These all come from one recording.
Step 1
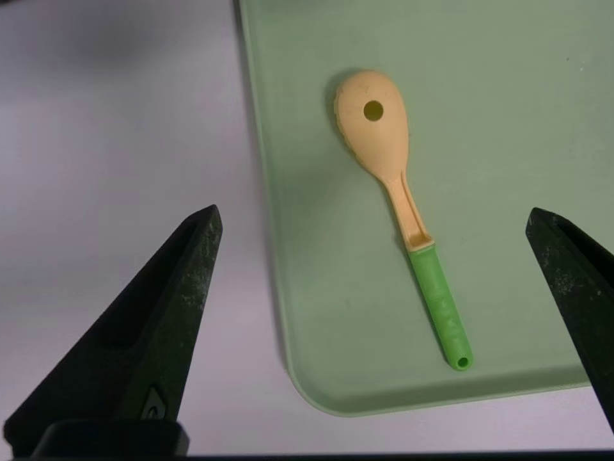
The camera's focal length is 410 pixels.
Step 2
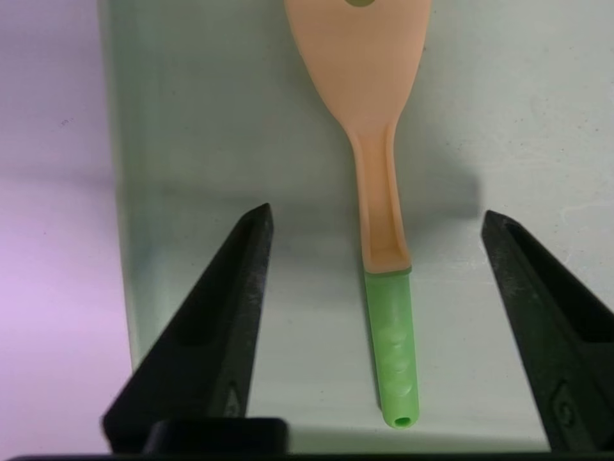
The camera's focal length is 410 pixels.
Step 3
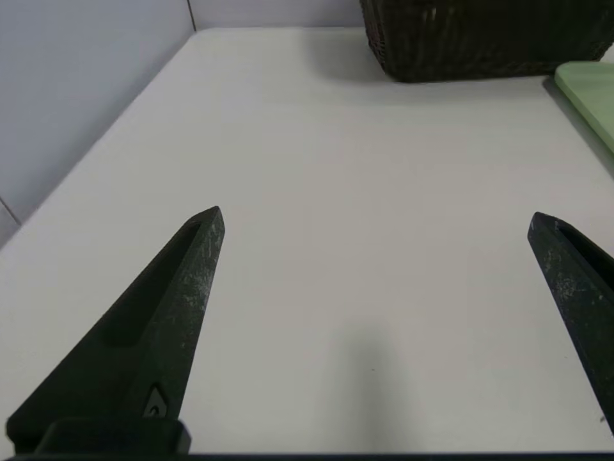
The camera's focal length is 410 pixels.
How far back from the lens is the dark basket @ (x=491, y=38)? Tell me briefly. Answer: Estimated at 39.5 cm.
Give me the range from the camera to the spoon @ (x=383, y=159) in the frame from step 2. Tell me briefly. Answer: Roughly 11.6 cm from the viewpoint.
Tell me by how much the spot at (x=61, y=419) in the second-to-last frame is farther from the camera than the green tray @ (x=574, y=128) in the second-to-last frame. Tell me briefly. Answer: Looks like 5.4 cm.
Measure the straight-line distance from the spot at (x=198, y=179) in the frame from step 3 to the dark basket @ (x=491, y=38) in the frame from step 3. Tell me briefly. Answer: Estimated: 31.6 cm.
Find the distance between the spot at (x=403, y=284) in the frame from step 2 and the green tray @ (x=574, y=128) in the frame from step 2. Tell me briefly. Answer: Straight line: 7.0 cm.
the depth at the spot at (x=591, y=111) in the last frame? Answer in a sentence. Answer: It's 33.3 cm away.
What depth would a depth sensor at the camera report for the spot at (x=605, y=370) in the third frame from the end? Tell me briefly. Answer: Roughly 8.3 cm.
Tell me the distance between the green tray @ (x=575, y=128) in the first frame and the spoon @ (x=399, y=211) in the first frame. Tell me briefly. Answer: About 11.2 cm.
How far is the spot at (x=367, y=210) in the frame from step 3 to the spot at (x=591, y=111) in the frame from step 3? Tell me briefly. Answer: About 22.9 cm.
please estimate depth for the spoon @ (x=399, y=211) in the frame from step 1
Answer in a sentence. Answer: The camera is 22.0 cm from the spoon @ (x=399, y=211) in the frame from step 1.
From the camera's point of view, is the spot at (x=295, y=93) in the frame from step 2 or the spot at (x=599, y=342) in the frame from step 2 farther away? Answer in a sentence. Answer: The spot at (x=295, y=93) in the frame from step 2 is farther.
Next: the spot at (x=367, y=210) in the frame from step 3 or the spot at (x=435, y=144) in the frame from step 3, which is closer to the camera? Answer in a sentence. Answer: The spot at (x=367, y=210) in the frame from step 3 is nearer the lens.
